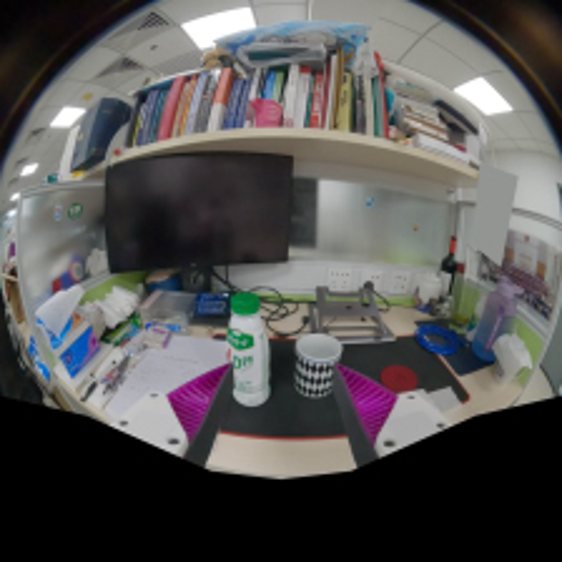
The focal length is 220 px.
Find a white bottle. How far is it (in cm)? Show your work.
Location: (249, 355)
Endpoints: (233, 350), (268, 346)
Span in the image = √((268 - 233)² + (350 - 346)²) = 35 px
True span ≈ 4.9 cm
Depth = focal length × true span / span in the image = 220 × 4.9 / 35 = 30.8 cm
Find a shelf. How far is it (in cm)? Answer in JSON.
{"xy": [277, 146], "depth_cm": 48.1}
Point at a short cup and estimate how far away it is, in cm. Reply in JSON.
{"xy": [317, 367], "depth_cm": 32.9}
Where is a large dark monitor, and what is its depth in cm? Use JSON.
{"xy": [199, 214], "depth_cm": 54.5}
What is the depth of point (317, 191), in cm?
65.5
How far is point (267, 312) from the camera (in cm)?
67.7
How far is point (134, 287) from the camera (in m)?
0.63
